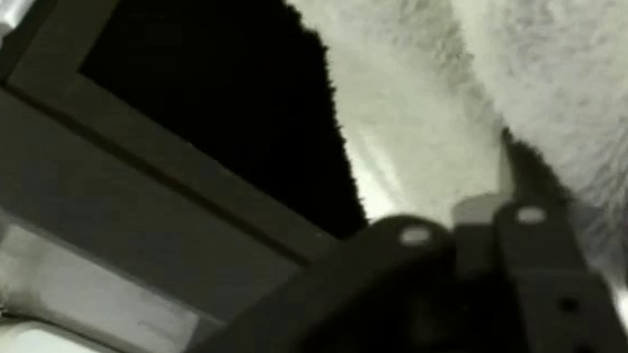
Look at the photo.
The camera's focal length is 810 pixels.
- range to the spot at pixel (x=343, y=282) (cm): 11.1
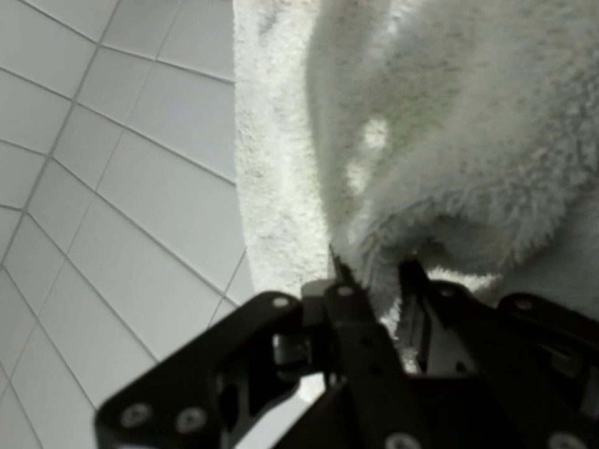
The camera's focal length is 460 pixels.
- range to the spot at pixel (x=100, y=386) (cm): 38.5
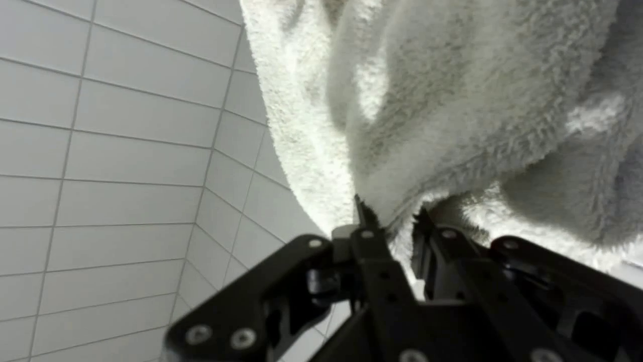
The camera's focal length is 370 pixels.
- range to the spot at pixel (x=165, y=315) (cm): 72.0
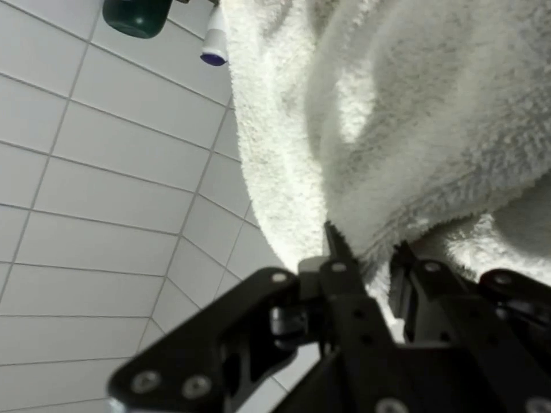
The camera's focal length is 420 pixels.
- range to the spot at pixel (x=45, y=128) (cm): 52.2
